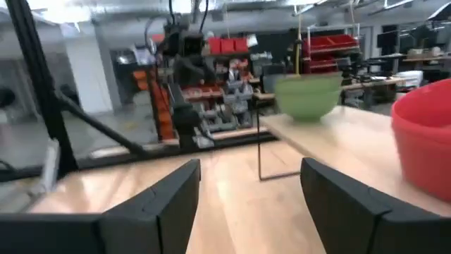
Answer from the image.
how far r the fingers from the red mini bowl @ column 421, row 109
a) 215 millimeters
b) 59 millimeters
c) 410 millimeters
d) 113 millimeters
a

